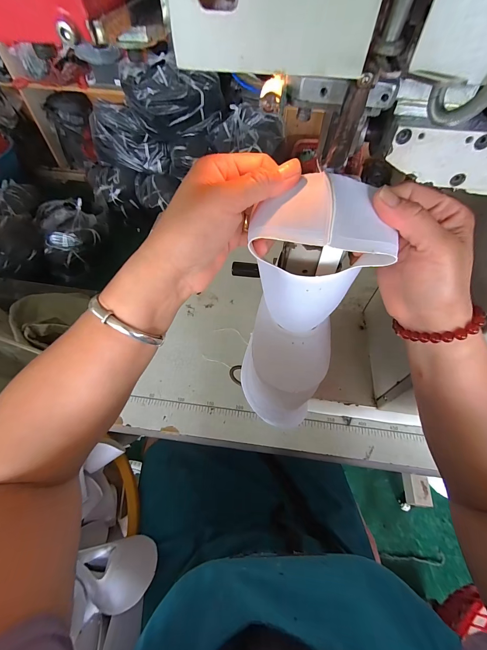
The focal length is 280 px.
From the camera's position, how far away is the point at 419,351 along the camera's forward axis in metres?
0.24

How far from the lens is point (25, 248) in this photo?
143.9 cm

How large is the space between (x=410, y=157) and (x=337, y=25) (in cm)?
10.1

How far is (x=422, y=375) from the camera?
247 millimetres

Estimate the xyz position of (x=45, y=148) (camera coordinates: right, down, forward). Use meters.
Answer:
(-1.493, -1.332, 2.086)

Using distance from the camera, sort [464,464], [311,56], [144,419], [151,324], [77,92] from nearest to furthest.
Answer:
[311,56]
[151,324]
[464,464]
[144,419]
[77,92]

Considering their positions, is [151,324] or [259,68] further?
[151,324]

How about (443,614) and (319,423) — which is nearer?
(319,423)

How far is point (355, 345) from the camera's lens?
46.1 centimetres

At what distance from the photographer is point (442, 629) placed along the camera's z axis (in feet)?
0.66

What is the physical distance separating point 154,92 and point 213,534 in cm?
180.5

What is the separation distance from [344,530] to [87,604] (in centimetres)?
42.1

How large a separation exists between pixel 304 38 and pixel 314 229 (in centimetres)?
8.5

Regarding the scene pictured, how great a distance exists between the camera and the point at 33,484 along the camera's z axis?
200 mm

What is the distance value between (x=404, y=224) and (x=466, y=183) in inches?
1.68

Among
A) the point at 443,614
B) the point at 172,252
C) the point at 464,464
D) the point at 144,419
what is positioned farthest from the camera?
the point at 443,614

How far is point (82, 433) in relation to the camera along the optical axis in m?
0.21

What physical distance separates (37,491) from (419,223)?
0.32 m

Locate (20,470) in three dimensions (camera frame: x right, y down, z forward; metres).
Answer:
(-0.154, 0.100, 0.191)

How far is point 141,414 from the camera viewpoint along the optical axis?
0.45 meters

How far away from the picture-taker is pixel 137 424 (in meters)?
0.44

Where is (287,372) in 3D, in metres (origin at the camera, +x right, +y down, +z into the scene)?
(0.047, 0.050, 0.292)

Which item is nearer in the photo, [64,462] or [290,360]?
[64,462]
